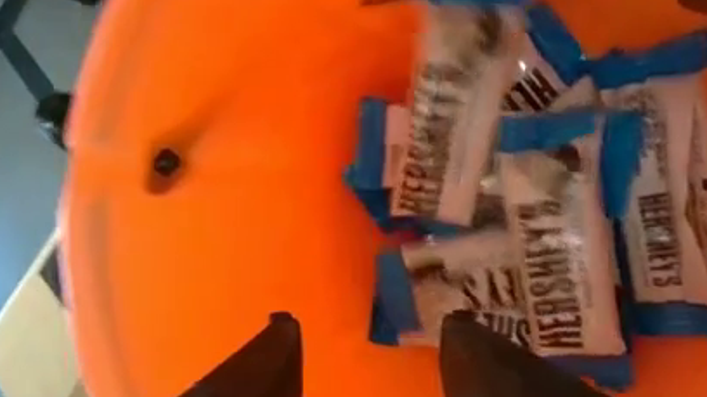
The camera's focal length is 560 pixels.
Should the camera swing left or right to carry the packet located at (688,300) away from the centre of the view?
left
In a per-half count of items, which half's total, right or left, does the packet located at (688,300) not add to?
left
